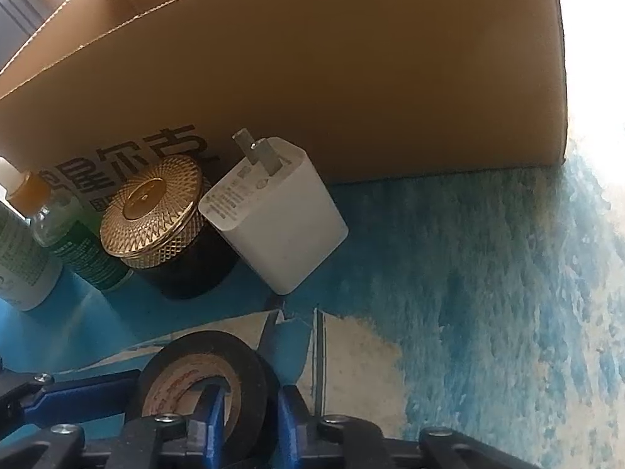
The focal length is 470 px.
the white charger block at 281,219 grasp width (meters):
0.06
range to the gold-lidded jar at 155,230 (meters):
0.21
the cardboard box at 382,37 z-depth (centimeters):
14
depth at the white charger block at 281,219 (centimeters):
19
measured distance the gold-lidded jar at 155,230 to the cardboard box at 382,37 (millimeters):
128
